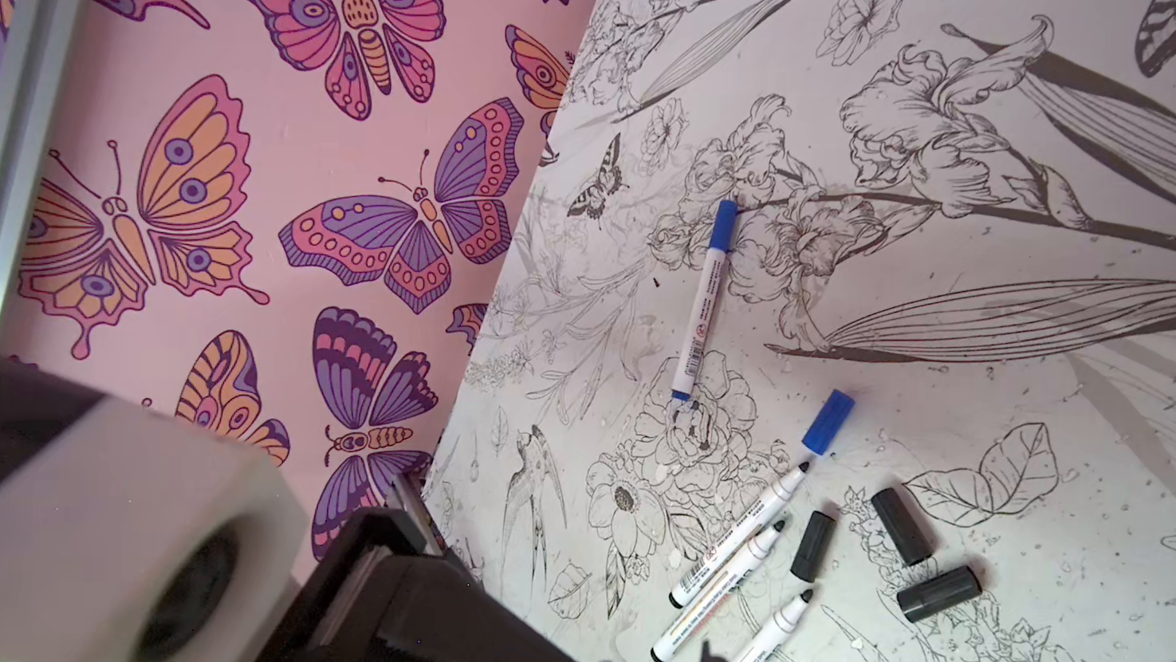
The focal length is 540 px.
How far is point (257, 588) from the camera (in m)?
0.09
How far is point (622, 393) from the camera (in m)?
0.44
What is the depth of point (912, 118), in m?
0.31
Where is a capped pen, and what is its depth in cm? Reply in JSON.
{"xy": [702, 300], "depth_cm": 38.1}
